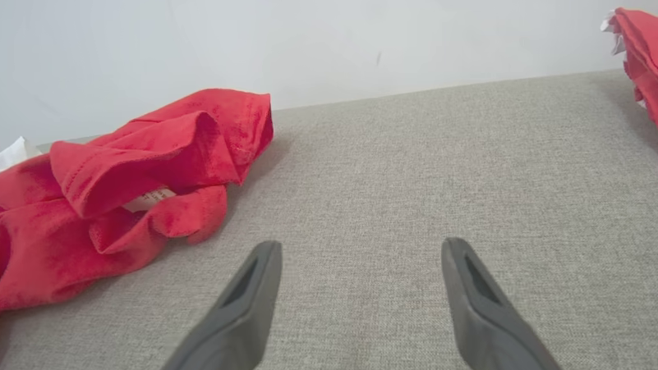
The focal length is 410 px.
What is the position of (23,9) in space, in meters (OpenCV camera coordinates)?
(-0.451, -0.259, 0.671)

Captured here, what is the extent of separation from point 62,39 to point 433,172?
66.5cm

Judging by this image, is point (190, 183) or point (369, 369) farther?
point (190, 183)

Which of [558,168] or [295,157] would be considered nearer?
[558,168]

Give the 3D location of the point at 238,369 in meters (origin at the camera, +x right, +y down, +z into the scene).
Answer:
(-0.018, 0.036, 0.077)

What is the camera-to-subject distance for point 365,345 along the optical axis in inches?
6.43

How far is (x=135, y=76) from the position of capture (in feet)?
2.231

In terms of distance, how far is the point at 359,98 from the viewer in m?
0.605

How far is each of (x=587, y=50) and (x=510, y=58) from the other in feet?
0.310

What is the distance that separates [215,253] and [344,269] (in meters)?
0.083

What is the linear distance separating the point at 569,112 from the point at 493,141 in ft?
0.227

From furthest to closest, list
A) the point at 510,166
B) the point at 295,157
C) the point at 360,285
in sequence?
1. the point at 295,157
2. the point at 510,166
3. the point at 360,285

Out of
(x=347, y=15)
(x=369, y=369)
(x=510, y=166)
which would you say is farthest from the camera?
(x=347, y=15)

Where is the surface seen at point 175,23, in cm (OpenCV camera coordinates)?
(-21.2, -22.5, 62.3)

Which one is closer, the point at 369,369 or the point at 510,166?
the point at 369,369

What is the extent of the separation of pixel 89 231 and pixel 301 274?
0.387 feet

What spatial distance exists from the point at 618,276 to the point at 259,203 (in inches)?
8.21

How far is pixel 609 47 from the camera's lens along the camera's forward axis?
0.486 meters

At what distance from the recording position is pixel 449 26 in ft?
1.737

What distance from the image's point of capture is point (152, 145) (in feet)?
0.847

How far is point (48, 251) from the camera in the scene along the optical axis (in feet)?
0.726

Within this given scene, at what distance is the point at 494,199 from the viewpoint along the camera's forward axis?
0.712 ft

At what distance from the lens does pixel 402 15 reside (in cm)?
53.9
